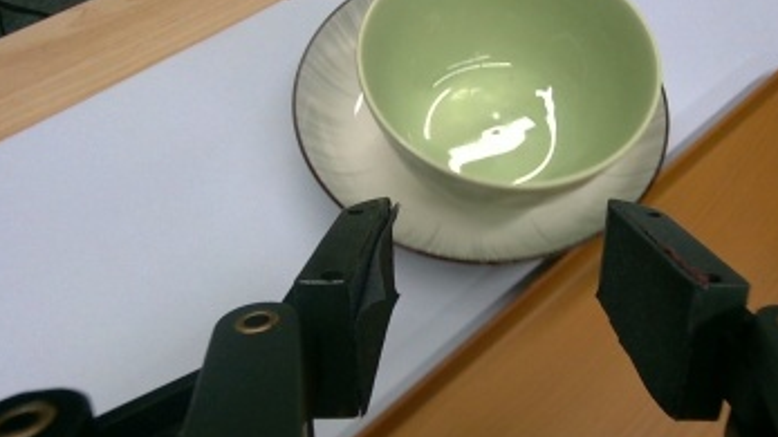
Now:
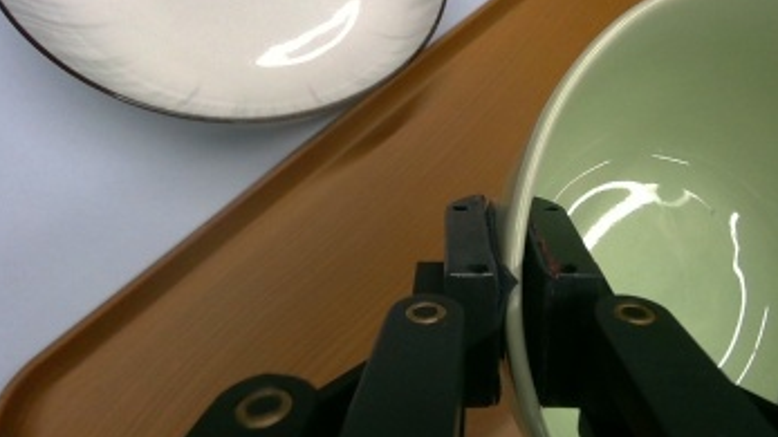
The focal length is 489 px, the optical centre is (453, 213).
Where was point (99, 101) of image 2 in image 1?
hidden
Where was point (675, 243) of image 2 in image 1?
out of view
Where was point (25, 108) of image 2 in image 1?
[305, 243]
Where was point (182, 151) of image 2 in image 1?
[422, 283]
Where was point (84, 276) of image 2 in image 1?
hidden
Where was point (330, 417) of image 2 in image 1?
on the gripper
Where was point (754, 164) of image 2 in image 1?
out of view
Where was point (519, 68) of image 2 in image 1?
[733, 201]
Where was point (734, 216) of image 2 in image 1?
out of view
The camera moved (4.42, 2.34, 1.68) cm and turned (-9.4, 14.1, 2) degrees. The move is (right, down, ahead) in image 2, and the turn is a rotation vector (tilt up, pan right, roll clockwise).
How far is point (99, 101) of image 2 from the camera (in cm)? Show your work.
Same point in image 1: hidden, so can't triangulate
Depth ≈ 20.1 cm
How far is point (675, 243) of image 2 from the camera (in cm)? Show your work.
Same point in image 1: out of view, so can't triangulate
Depth ≈ 16.1 cm
